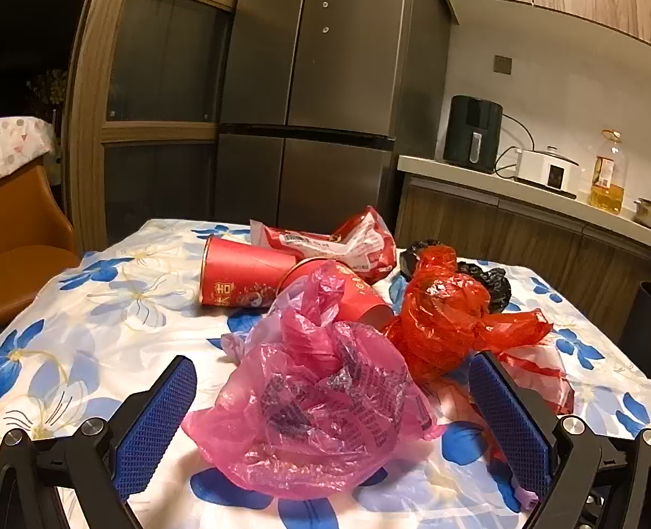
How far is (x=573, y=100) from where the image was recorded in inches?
40.82

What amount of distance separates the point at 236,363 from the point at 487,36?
5.539 feet

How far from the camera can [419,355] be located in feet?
0.66

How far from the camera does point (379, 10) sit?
0.76 m

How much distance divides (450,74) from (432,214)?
831 millimetres

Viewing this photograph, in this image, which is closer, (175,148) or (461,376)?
(461,376)

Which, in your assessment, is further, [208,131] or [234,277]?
[208,131]

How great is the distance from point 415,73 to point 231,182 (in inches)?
30.93

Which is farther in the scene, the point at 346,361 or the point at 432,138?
the point at 432,138

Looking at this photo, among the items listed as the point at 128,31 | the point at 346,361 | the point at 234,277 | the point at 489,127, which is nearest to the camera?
the point at 346,361

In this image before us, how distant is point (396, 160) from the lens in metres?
0.99

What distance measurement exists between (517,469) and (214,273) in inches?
9.98

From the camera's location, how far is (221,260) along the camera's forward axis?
0.27m

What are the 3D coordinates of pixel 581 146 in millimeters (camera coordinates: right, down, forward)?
(1141, -532, 1080)

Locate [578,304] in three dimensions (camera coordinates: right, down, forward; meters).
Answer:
(0.807, 0.128, 0.822)

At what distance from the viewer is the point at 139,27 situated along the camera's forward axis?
78.8 centimetres

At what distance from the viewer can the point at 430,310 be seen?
203 mm

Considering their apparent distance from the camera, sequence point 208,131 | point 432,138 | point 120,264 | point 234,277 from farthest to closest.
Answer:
point 432,138 > point 208,131 > point 120,264 > point 234,277

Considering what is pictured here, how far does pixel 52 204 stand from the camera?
2.607ft

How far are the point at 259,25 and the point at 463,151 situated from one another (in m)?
0.91

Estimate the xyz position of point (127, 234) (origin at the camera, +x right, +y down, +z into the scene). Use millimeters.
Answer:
(-735, -112, 1068)

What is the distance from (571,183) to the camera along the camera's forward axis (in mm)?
946

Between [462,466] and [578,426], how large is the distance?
0.447ft
